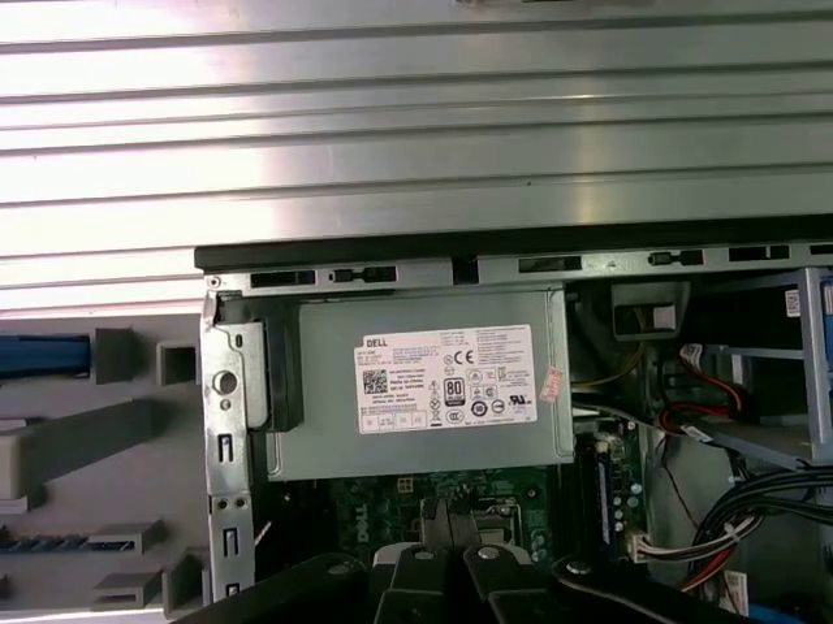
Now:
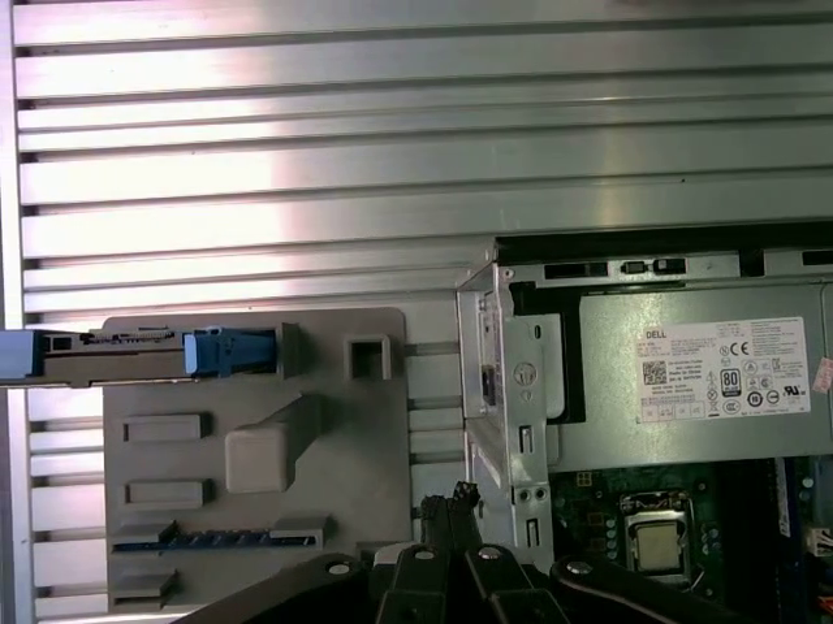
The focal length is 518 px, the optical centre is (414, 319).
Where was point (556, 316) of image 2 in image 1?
[258, 325]
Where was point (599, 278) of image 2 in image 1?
[306, 287]
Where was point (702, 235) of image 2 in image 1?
[411, 243]
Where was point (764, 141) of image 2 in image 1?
[607, 143]
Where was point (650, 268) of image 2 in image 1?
[359, 276]
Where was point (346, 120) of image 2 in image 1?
[183, 125]
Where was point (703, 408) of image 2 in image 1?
[425, 418]
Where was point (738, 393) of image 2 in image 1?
[462, 402]
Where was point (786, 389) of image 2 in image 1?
[512, 398]
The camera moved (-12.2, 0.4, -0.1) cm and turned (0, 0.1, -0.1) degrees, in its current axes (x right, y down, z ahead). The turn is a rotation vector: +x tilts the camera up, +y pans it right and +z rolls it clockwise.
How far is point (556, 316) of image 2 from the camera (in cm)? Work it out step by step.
Same point in image 1: (258, 325)
Lens distortion: small
Corrected for the turn = (258, 325) rotated by (0, -0.1, 0.1) degrees = (257, 325)
Shift in x = 257 − 556 = -299 px
Pixels from centre = 257 − 414 = -157 px
Depth = (focal length × move right − pixels from centre × move ahead) ÷ shift = (518 × (-12.2) − (-157) × (-0.1)) ÷ (-299) = (-6319.6 − 15.7) ÷ (-299) = -6335.3 ÷ (-299) = 21.2 cm
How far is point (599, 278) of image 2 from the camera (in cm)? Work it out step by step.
Same point in image 1: (306, 287)
Lens distortion: small
Corrected for the turn = (306, 287) rotated by (0, -0.1, 0.1) degrees = (305, 287)
Shift in x = 305 − 599 = -294 px
Pixels from centre = 305 − 414 = -109 px
Depth = (focal length × move right − pixels from centre × move ahead) ÷ shift = (518 × (-12.2) − (-109) × (-0.1)) ÷ (-294) = (-6319.6 − 10.9) ÷ (-294) = -6330.5 ÷ (-294) = 21.5 cm
